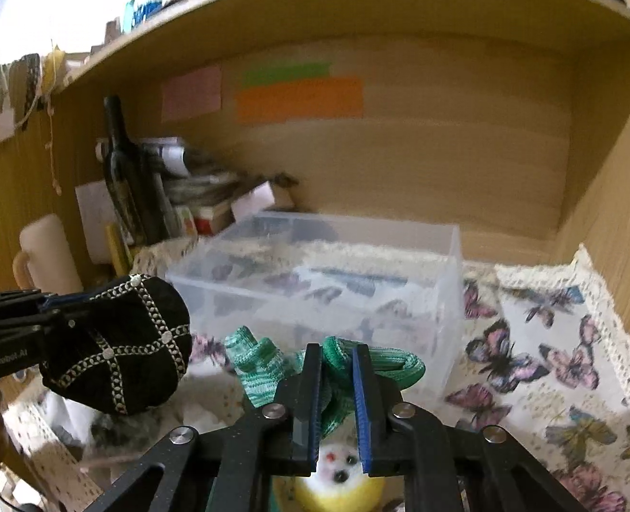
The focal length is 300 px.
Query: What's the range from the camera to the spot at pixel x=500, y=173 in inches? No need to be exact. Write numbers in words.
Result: Fourteen inches
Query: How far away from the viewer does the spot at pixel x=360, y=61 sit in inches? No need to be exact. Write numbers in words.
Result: Fourteen inches
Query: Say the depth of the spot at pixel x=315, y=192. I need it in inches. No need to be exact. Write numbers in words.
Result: Eighteen inches
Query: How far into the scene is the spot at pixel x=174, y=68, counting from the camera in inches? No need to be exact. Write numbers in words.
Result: Sixteen inches
